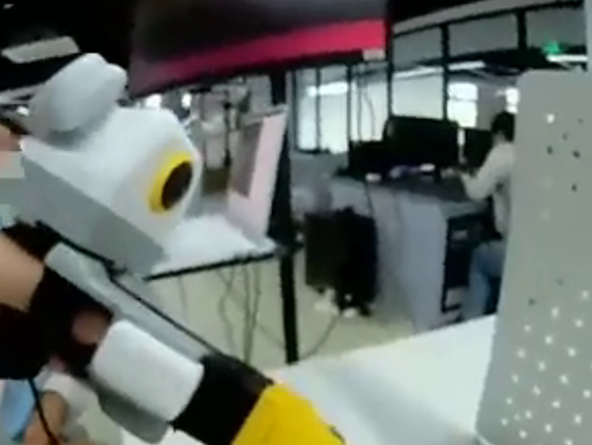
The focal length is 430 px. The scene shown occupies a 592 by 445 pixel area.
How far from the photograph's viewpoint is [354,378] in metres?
0.533

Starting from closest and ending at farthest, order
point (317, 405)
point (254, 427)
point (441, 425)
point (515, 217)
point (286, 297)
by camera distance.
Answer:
point (254, 427)
point (515, 217)
point (441, 425)
point (317, 405)
point (286, 297)

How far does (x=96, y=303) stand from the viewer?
12.8 cm

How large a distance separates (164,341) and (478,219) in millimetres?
2419

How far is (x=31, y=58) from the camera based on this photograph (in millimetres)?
4340

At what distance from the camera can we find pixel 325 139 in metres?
5.819

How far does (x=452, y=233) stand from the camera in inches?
89.16

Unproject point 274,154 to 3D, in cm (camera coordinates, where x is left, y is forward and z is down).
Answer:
(3.7, 74.4, -11.9)

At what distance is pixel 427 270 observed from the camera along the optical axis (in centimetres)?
237.2

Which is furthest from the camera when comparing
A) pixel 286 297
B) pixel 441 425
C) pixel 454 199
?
pixel 454 199

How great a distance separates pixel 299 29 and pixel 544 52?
3.593m

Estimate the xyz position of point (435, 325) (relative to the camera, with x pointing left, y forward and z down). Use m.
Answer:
(-0.819, 2.384, 0.584)

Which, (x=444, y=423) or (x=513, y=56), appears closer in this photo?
(x=444, y=423)

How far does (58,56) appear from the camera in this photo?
4.634 m

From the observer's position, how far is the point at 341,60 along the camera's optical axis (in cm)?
60.7

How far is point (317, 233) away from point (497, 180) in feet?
3.946

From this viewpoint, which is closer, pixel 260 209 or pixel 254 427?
pixel 254 427

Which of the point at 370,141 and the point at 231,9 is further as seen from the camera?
the point at 370,141

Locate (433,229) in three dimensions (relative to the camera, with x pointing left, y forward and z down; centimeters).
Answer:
(-75.4, 230.5, 2.3)

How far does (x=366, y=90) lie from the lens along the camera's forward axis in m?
5.415

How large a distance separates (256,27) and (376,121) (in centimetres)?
488.1

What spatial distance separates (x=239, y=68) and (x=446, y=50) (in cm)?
435.7

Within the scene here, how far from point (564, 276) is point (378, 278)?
96.67 inches
